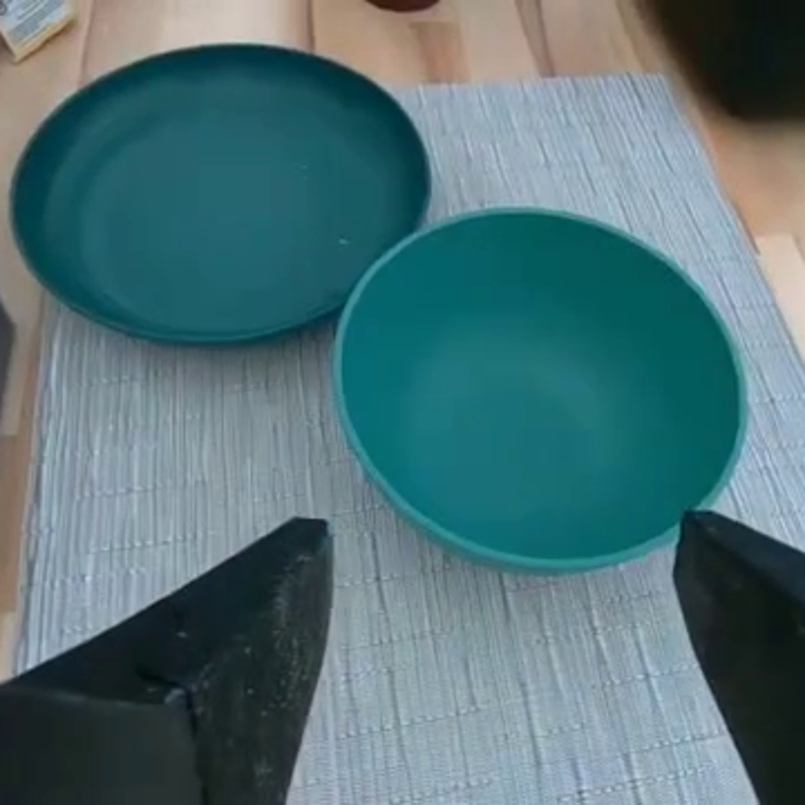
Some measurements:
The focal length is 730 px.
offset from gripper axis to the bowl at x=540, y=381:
32 mm right; 48 mm down
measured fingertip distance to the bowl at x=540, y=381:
221 mm
